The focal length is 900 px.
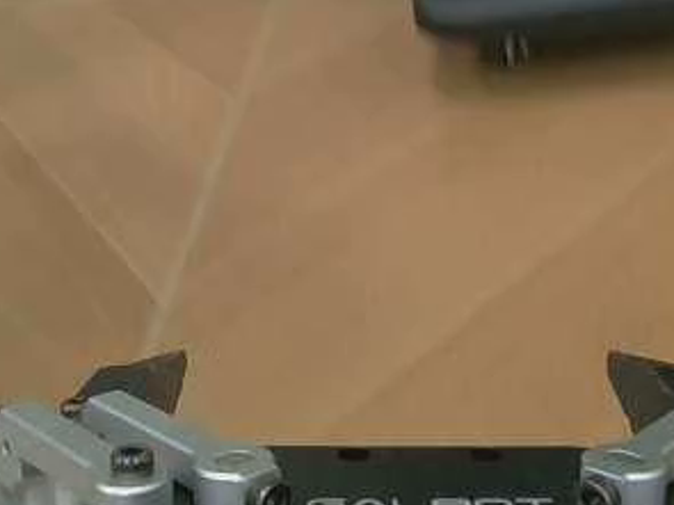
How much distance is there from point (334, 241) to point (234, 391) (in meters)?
0.12

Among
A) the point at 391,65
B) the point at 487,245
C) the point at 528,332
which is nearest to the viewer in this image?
the point at 528,332

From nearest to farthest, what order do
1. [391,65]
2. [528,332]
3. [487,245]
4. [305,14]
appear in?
[528,332] → [487,245] → [391,65] → [305,14]

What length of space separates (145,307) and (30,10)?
462mm

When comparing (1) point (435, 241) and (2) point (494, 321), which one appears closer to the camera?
(2) point (494, 321)

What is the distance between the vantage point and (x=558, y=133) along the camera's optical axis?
579 mm

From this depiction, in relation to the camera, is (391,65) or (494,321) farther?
(391,65)

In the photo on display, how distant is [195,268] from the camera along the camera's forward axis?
0.56 m

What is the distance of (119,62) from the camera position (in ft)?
2.49

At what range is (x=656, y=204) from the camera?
1.703 ft

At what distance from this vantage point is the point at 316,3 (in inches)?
30.08

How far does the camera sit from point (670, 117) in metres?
0.57

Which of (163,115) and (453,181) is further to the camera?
(163,115)

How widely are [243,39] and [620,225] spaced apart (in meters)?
0.38

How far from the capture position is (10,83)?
76.8 cm

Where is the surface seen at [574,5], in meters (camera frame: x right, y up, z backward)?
(0.148, 0.154, -0.541)

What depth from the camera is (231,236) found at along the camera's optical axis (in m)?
0.57

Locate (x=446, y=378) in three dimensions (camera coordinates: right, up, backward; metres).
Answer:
(0.056, -0.063, -0.463)

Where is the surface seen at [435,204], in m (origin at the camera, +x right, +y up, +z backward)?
(0.061, 0.031, -0.557)

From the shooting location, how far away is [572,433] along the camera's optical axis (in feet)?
1.40

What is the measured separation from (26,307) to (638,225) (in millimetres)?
374

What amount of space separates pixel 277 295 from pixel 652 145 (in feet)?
0.83

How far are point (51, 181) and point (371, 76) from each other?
24.9cm
